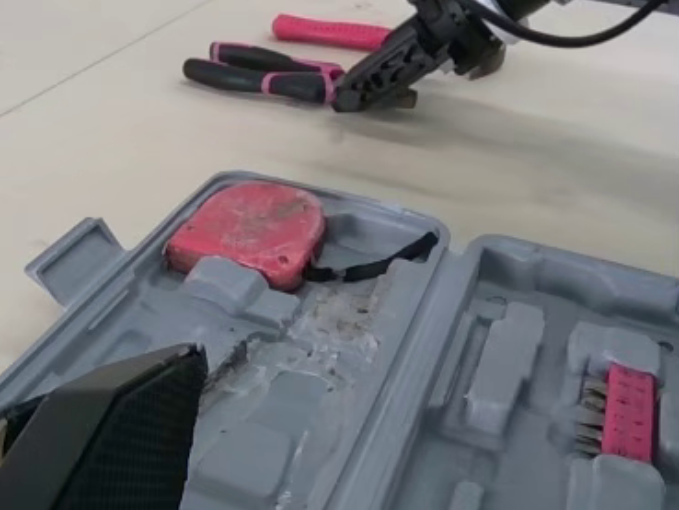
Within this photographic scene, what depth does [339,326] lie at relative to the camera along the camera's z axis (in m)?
0.29

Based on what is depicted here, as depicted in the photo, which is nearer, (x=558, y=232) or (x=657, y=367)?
(x=657, y=367)

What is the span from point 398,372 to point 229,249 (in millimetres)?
97

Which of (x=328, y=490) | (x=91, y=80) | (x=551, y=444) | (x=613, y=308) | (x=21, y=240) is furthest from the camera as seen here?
(x=91, y=80)

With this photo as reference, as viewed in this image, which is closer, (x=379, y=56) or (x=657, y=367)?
(x=657, y=367)

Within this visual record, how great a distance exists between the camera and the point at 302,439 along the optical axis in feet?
0.80

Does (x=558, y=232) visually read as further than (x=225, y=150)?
No

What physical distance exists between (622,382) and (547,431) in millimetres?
34

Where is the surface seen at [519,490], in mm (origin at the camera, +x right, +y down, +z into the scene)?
(58, 77, 226)

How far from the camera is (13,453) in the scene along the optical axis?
0.07 m

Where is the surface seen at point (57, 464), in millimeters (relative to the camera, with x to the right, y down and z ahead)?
(-25, 19, 66)

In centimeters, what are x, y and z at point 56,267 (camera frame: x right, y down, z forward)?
(-10.4, 0.5, 27.3)

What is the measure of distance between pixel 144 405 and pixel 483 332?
217 millimetres

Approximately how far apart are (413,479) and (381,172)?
0.714 feet

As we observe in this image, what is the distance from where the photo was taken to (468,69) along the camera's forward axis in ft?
1.43

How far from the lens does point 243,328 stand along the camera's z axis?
282 mm

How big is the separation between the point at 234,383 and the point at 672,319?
0.18 metres

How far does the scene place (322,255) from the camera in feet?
1.09

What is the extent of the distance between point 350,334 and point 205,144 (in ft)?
0.61

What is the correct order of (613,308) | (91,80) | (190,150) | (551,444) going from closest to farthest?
(551,444) < (613,308) < (190,150) < (91,80)

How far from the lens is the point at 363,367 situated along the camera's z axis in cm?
26.8

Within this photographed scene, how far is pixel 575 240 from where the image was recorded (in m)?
0.36

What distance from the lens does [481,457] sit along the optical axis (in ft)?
0.77
